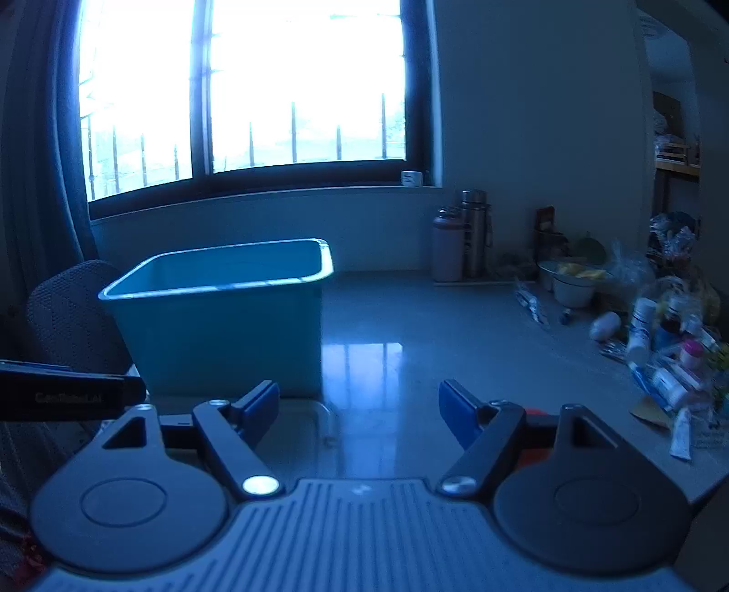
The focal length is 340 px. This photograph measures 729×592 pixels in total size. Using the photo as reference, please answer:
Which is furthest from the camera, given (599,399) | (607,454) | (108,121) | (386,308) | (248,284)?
(108,121)

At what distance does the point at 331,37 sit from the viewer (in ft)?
2.810

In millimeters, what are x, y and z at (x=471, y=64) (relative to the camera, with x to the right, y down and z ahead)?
(308, -710, 760)

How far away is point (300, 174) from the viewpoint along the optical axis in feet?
3.342

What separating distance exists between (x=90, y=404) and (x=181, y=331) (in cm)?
27.8

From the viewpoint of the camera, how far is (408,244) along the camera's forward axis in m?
0.969

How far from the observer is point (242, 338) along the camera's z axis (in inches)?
15.51

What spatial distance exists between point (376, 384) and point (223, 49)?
114.9 cm

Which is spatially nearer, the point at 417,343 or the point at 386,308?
the point at 417,343

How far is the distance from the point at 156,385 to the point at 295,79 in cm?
99.2

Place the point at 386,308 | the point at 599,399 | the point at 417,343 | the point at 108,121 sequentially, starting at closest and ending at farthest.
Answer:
1. the point at 599,399
2. the point at 417,343
3. the point at 386,308
4. the point at 108,121

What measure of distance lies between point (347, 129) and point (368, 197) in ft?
0.967

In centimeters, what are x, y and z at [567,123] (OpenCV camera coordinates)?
(64.9, -60.0, 82.8)

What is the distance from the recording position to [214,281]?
0.558m

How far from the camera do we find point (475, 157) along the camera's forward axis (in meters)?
0.873

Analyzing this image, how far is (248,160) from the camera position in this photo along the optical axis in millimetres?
1008

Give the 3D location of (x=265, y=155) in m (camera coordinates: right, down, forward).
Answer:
(-0.320, -0.511, 1.010)

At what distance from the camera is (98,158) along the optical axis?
3.004ft

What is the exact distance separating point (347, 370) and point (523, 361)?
29.3 cm

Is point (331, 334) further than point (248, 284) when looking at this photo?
Yes

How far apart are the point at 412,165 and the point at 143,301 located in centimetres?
90.8

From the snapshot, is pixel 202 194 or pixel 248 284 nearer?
pixel 248 284

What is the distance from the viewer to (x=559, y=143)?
2.800ft
